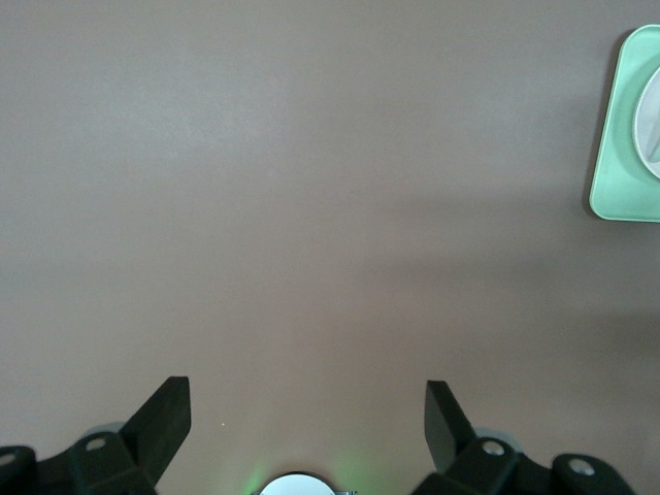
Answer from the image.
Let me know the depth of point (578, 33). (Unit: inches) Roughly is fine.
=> 22in from the camera.
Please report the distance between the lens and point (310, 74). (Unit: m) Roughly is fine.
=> Looks like 0.55m.
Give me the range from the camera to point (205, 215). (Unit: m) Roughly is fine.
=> 0.60m, roughly.
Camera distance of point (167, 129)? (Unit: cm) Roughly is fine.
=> Roughly 57cm from the viewpoint.
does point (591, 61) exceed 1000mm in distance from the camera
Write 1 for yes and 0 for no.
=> 0
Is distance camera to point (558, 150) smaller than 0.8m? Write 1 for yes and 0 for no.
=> 1
